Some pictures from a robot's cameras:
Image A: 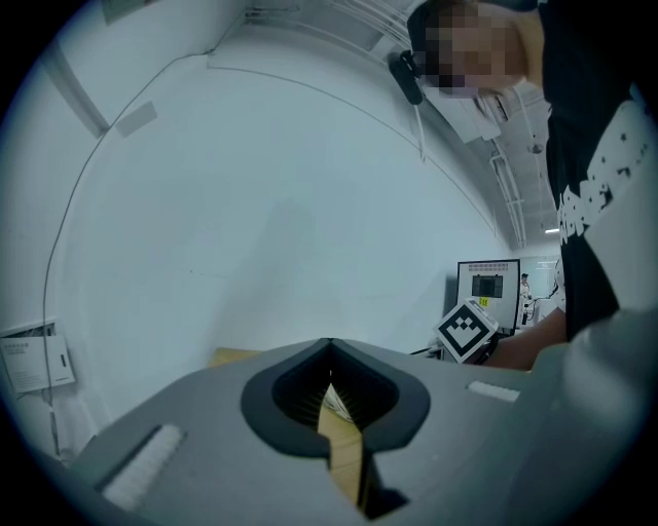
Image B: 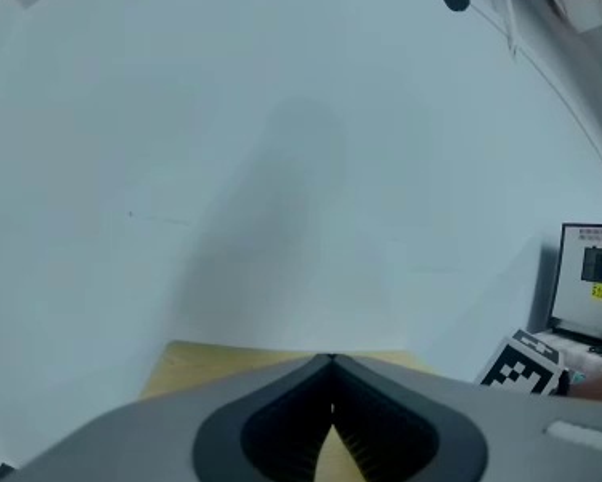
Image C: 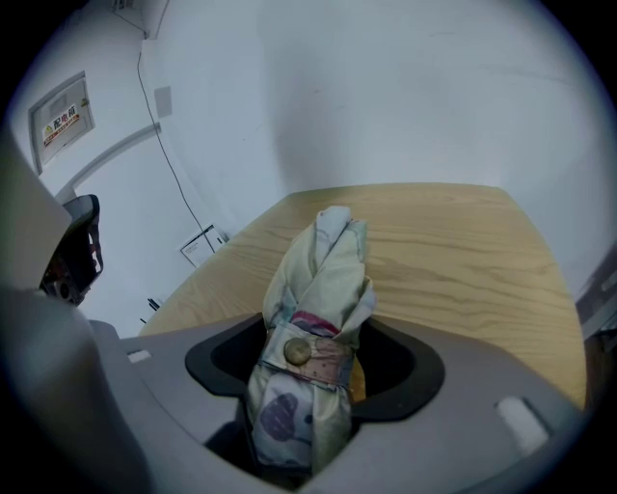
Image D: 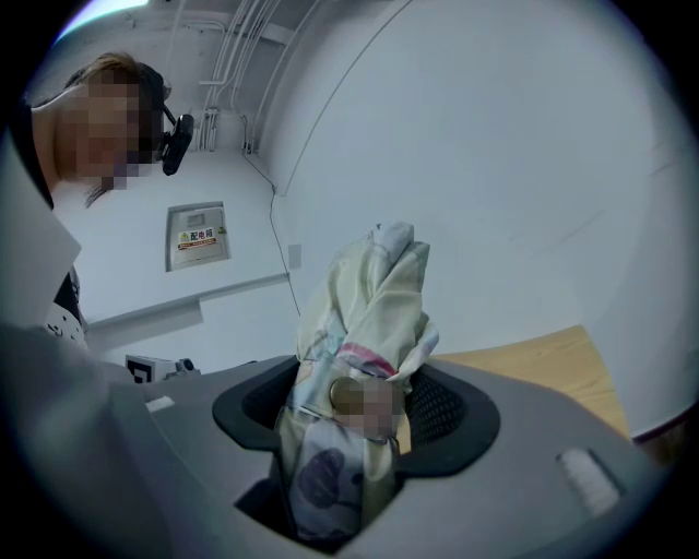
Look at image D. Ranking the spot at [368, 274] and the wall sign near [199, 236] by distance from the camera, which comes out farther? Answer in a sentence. Between the wall sign near [199, 236] and the spot at [368, 274], the one that lies farther from the camera is the wall sign near [199, 236].
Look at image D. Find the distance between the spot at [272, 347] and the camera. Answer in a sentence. The distance from the camera to the spot at [272, 347] comes out to 1029 mm.
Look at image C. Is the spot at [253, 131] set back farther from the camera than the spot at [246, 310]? yep
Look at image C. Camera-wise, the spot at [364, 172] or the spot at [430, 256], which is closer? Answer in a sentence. Of the spot at [364, 172] and the spot at [430, 256], the shallower in depth is the spot at [430, 256].
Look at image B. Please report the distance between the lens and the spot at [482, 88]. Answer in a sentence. The spot at [482, 88] lies at roughly 642 mm from the camera.
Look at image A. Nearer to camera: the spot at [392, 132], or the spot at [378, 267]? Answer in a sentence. In the depth comparison of the spot at [392, 132] and the spot at [378, 267], the closer one is the spot at [378, 267].
